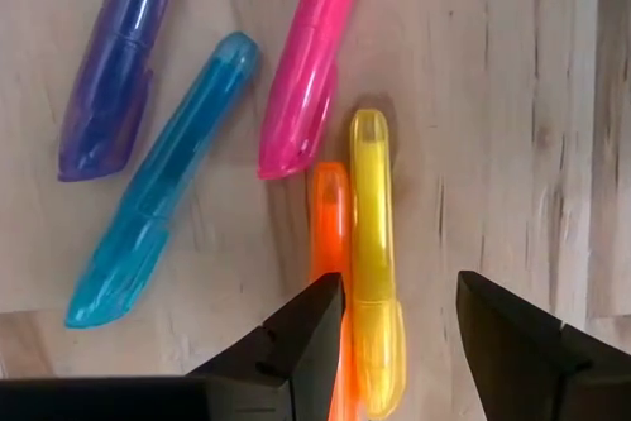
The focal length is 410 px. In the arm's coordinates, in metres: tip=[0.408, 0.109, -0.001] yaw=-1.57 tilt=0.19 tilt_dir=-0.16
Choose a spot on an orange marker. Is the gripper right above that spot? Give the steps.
Orange marker: pixel (329, 230)
Where the gripper would land: (401, 280)
Offset right in the image ≈ -0.019 m
Offset up in the image ≈ 0.014 m
Image right, in the arm's axes = (cos(yaw), sin(yaw)) = (cos(-1.57), sin(-1.57)) = (0.001, -1.000)
Image up, in the arm's axes = (-sin(yaw), cos(yaw)) = (1.000, 0.001)
Move = offset right × image right + offset up × image up = -0.019 × (0.001, -1.000) + 0.014 × (1.000, 0.001) = (0.014, 0.019) m
New position = tip + move = (0.408, 0.109) + (0.014, 0.019) = (0.422, 0.128) m
Length of the move = √(0.014² + 0.019²) = 0.024 m
Lined up (within 0.02 m)? 0.024 ≥ 0.02, so no
